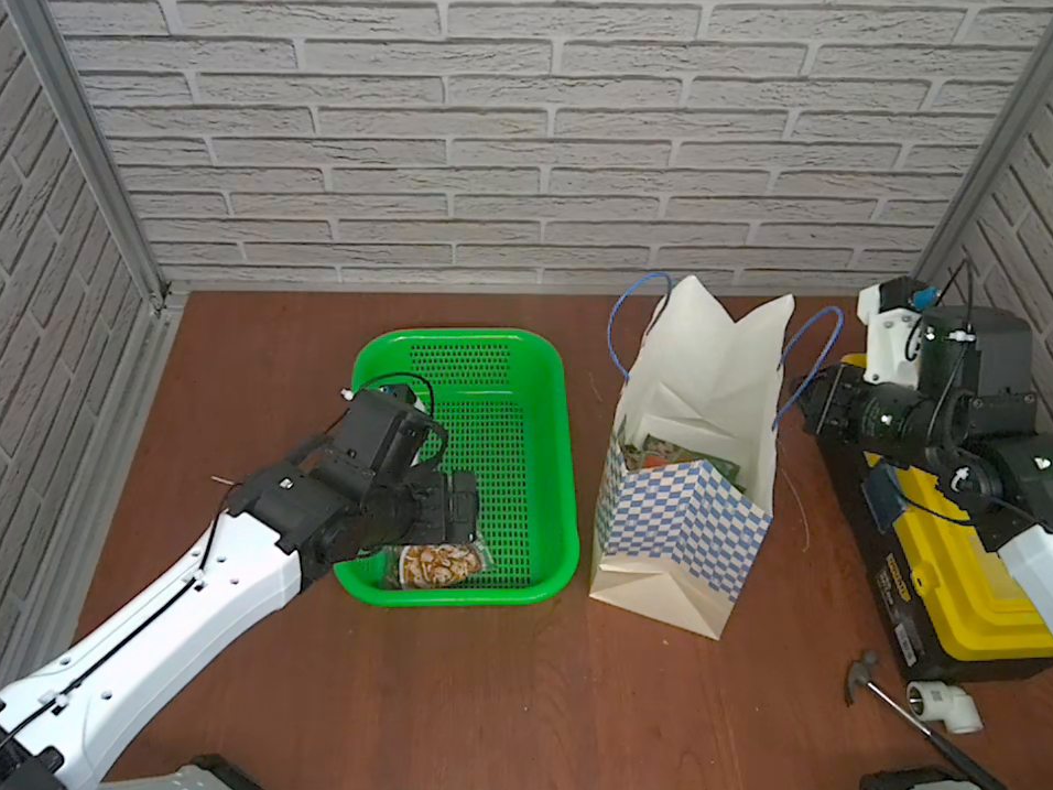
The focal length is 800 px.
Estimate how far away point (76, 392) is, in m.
1.047
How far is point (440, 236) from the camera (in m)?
1.189
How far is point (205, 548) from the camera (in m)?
0.517
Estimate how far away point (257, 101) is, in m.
1.021
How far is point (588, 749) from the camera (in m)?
0.821
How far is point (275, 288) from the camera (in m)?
1.243
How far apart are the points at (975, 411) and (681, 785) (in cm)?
49.4
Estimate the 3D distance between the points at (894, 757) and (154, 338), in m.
1.092
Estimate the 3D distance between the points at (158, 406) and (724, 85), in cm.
86.1
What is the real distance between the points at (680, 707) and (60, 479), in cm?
80.0
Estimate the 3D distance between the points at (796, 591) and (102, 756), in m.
0.753
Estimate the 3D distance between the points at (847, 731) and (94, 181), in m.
1.134
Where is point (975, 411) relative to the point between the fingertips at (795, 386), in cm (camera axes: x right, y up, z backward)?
3.9, -1.2, 21.8
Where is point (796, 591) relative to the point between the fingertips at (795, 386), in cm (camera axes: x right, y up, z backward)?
6.7, -24.3, -17.5
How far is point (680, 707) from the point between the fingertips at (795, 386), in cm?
37.2
